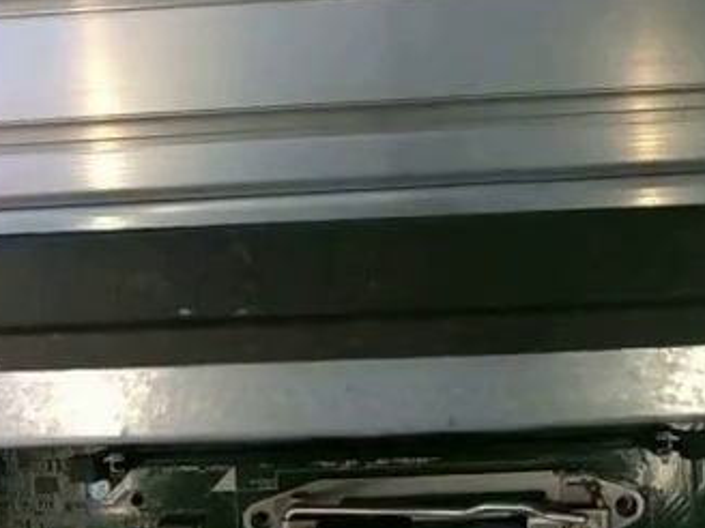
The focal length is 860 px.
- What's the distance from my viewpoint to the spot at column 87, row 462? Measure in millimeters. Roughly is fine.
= 205
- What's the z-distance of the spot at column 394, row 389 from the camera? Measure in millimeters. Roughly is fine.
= 74
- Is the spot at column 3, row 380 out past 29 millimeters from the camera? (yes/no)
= Yes
